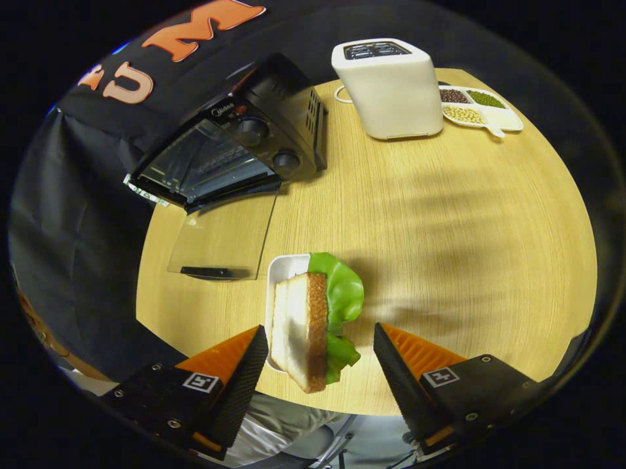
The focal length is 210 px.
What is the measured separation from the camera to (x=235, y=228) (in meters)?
0.353

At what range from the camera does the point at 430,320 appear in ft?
0.587

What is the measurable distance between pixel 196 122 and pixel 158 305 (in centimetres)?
50.0

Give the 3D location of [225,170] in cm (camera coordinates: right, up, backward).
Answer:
(-16.2, 13.8, -35.9)

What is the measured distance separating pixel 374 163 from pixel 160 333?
63.2 centimetres

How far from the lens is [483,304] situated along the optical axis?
0.513 feet

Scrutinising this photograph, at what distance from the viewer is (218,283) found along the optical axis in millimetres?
333

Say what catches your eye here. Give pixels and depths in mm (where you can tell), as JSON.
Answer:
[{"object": "white slot toaster", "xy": [390, 88]}, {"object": "round wooden table", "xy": [447, 248], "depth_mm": 197}, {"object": "white divided dish", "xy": [488, 111]}, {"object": "black toaster oven", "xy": [244, 139], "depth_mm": 198}, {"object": "small white tray", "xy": [282, 268], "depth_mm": 237}]

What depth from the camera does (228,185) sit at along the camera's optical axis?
349mm

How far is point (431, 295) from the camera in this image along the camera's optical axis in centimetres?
18.8

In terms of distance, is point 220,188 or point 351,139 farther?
point 220,188

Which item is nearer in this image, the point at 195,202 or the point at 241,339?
the point at 241,339

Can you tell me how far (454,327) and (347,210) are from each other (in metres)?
0.207

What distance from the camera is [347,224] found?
263 mm

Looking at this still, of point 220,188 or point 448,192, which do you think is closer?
point 448,192

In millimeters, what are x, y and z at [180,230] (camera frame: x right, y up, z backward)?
(-322, 13, -449)

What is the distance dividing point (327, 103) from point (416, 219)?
0.333 meters

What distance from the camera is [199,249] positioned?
0.384 meters
